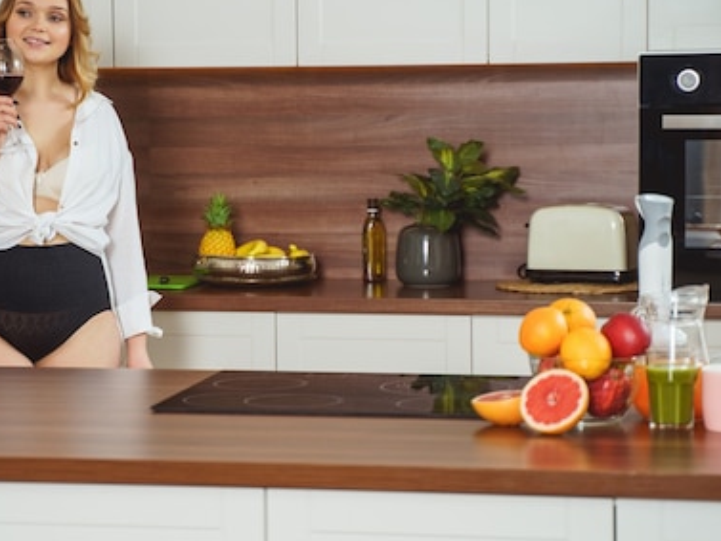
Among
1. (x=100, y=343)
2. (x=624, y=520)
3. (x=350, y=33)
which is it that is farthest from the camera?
(x=350, y=33)

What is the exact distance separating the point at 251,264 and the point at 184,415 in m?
1.97

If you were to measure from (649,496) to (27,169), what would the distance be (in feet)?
6.51

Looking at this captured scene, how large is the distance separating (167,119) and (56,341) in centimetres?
138

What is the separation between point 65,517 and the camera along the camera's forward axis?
6.53ft

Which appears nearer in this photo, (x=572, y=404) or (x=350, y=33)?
(x=572, y=404)

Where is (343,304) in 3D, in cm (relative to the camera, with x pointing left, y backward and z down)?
(4, -397, 9)

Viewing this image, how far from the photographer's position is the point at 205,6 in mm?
4172

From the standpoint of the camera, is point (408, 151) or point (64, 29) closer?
point (64, 29)

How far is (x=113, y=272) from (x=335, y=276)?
3.79 ft

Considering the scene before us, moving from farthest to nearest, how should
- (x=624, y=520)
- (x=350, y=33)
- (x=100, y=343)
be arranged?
(x=350, y=33) → (x=100, y=343) → (x=624, y=520)

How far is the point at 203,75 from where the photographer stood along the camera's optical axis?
15.1 ft

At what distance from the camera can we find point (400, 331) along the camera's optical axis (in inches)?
156

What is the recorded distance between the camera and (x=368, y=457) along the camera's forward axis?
196 centimetres

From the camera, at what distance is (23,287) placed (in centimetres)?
342

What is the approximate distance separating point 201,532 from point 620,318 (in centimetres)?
65

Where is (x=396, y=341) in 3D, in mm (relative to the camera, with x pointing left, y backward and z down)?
(-93, -3959, 183)

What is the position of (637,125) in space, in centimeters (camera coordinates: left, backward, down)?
(-81, -450, -42)

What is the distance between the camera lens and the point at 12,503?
200cm

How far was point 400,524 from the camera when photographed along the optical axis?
1939 millimetres

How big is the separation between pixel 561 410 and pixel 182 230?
2.74 metres

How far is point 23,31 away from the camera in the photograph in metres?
3.56

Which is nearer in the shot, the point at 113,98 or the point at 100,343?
the point at 100,343
